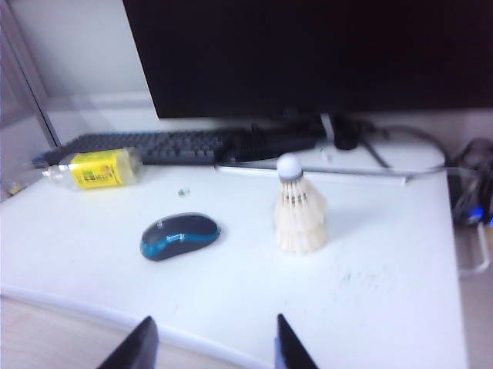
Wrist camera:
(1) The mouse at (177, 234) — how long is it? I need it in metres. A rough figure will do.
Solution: 0.09 metres.
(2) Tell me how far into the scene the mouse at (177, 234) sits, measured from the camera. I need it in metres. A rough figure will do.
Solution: 0.42 metres.
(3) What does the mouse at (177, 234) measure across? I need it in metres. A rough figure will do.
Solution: 0.05 metres.
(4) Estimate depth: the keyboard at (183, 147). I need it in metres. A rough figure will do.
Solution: 0.66 metres.
